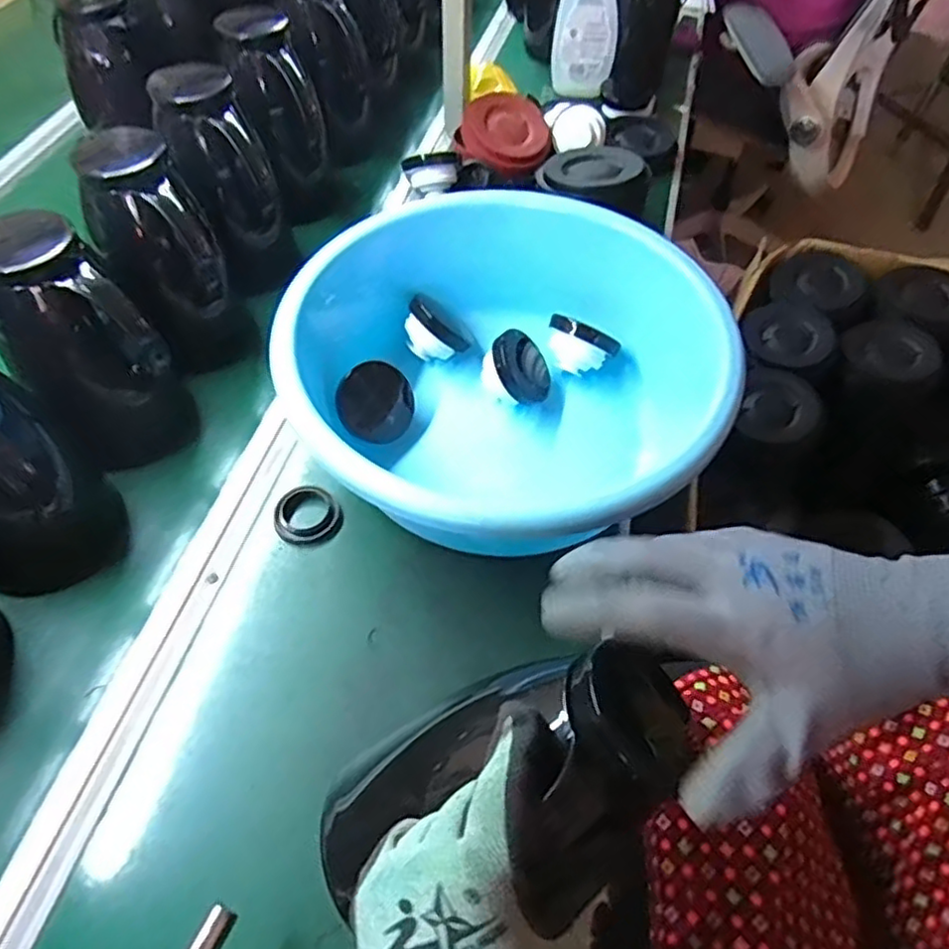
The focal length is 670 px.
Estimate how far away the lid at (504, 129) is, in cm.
90.0
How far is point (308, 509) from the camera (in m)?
0.596
